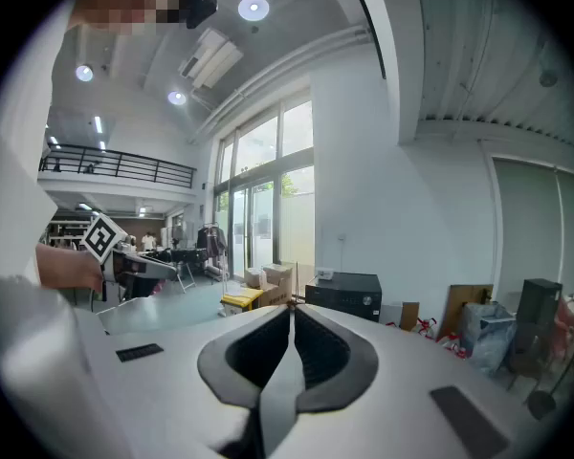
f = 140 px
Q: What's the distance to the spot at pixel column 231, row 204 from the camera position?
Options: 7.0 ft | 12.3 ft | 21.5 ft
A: 12.3 ft
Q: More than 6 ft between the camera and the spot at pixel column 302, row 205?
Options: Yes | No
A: Yes
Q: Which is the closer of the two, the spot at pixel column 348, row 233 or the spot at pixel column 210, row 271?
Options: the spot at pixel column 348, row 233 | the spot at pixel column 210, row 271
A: the spot at pixel column 348, row 233
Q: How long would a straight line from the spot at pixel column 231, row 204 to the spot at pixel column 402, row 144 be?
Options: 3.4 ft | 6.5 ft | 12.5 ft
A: 12.5 ft
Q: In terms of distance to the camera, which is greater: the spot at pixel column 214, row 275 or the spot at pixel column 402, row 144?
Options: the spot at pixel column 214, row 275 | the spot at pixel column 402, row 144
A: the spot at pixel column 214, row 275
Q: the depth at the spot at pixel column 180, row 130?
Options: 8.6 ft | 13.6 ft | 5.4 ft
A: 13.6 ft
